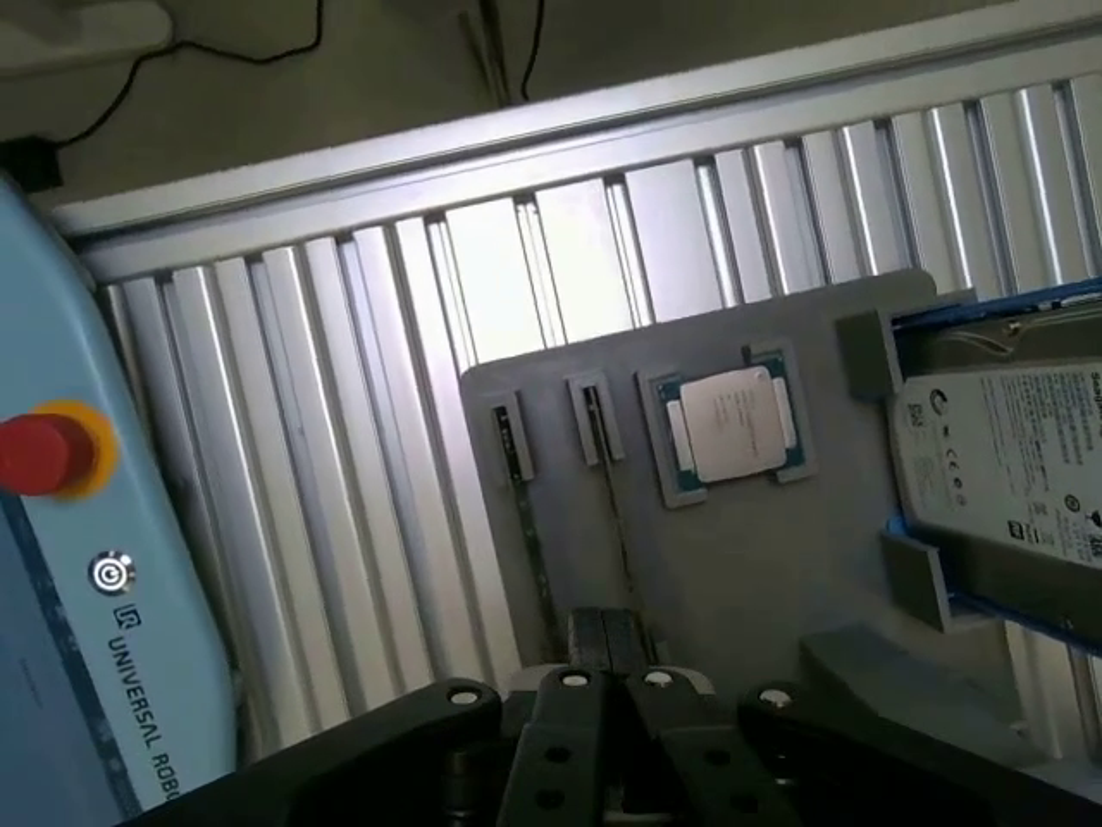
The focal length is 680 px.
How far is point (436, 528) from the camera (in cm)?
29.4
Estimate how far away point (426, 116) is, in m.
1.109
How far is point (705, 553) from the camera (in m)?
0.289
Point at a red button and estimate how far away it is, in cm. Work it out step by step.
Position in the image: (47, 452)
Opposite edges: (47, 414), (47, 493)
Span in pixels = 493 - 414 = 79 px
Actual span ≈ 2.8 cm
Depth = focal length * actual span / span in pixels = 680 * 2.8 / 79 = 24.1 cm
